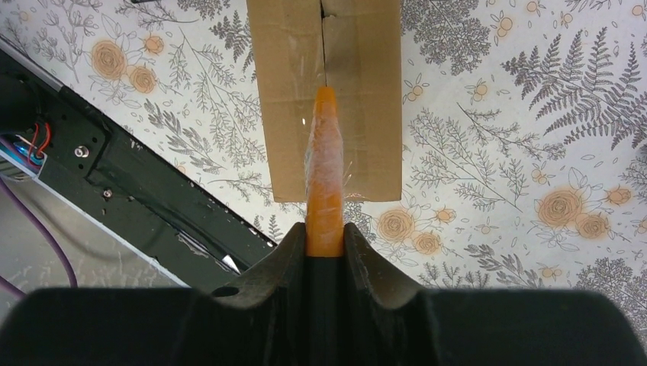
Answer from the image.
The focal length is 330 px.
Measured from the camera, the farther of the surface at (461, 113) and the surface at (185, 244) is the surface at (185, 244).
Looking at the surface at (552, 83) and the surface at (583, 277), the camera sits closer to the surface at (552, 83).
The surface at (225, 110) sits 13.9in from the camera.
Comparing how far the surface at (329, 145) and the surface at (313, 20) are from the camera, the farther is the surface at (313, 20).
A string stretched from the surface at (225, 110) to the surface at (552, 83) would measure 12.9in.
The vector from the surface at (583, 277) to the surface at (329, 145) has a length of 15.2in.
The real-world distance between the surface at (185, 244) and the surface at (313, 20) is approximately 12.3in.
